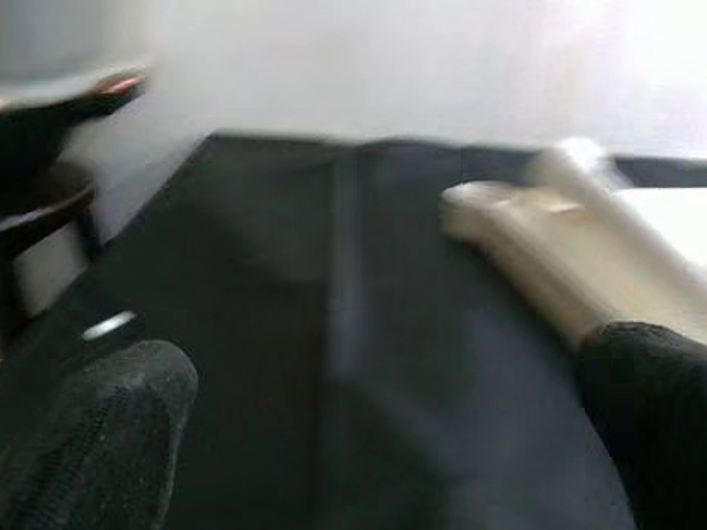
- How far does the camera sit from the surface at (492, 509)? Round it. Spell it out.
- Twenty-four centimetres
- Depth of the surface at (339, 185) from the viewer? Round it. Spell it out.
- Sixty-five centimetres
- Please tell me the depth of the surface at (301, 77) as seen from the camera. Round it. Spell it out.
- Seventy-nine centimetres
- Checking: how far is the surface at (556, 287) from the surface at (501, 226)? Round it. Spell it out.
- Eight centimetres
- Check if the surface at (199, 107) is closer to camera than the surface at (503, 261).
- No
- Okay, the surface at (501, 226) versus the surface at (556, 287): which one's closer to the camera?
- The surface at (556, 287)
